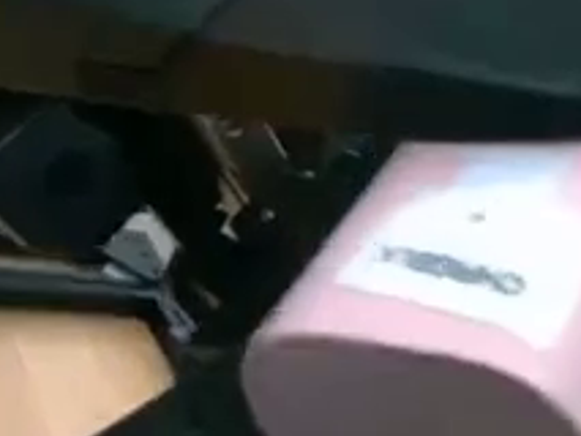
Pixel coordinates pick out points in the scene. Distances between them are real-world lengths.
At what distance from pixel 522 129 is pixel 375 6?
0.018 metres

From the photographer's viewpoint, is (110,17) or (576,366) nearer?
(576,366)

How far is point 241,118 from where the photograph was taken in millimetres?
91

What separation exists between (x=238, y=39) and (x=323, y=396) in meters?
0.034

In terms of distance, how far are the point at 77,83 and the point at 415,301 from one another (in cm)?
5.1

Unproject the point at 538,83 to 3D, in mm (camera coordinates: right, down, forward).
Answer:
(21, -11, 72)

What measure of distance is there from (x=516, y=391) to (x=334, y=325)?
0.045 feet

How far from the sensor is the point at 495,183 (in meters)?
0.070

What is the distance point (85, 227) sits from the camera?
153mm

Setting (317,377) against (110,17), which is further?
(110,17)

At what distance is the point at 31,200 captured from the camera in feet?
0.480

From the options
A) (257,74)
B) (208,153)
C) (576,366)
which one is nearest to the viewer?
(576,366)

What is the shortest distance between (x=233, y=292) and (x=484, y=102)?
8.6cm

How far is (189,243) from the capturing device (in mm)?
159

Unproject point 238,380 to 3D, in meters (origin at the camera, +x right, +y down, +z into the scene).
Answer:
(-0.004, 0.014, 0.080)

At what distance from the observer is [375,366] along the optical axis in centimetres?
6.4

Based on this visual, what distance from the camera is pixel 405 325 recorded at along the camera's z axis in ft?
0.206

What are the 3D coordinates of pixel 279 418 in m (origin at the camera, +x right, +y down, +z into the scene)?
(0.000, 0.016, 0.072)

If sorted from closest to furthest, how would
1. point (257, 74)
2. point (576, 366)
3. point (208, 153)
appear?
point (576, 366)
point (257, 74)
point (208, 153)

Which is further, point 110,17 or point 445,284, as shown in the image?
point 110,17

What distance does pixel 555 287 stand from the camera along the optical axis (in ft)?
0.205

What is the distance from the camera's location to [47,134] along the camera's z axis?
143mm

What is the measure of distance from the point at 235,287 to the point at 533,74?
89 millimetres
